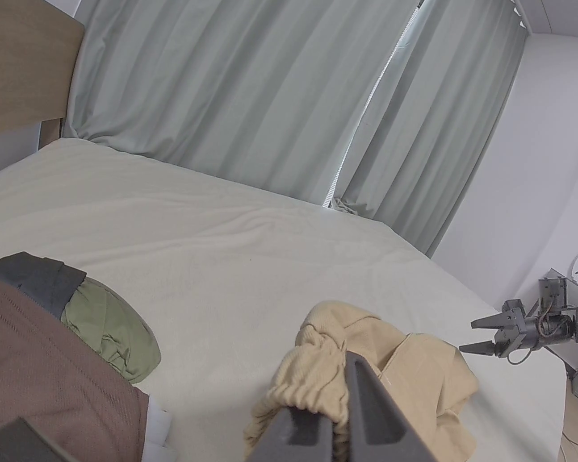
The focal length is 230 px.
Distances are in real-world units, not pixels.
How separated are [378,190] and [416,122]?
0.532 meters

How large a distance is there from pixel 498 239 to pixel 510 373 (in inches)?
66.70

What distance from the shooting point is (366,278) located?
66.9 centimetres

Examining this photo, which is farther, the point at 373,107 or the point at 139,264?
the point at 373,107

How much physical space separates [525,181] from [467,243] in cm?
79.0

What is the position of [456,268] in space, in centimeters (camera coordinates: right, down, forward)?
(154.3, 35.4, 178.5)

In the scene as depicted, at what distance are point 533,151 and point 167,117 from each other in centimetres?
262.1

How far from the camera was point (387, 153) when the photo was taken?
1.343 metres

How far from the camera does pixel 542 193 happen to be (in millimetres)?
1195

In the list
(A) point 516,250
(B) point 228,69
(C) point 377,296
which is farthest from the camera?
(A) point 516,250

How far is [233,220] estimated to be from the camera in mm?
713

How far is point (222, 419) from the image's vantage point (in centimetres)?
21.2

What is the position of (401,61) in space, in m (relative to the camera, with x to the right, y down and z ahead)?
(0.618, -1.017, 1.070)

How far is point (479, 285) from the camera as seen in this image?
62.90 inches

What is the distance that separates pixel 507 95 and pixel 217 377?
2.781 meters

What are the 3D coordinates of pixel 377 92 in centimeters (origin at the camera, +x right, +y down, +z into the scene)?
(48.5, -81.7, 115.8)

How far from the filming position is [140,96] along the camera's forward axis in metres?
0.846

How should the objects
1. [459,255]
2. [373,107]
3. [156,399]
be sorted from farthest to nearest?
[459,255] > [373,107] > [156,399]

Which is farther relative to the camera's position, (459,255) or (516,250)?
(459,255)

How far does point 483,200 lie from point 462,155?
46.8 centimetres

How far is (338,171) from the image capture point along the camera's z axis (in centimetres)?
134.5

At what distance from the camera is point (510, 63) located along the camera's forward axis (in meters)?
1.206

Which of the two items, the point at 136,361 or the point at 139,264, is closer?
the point at 136,361
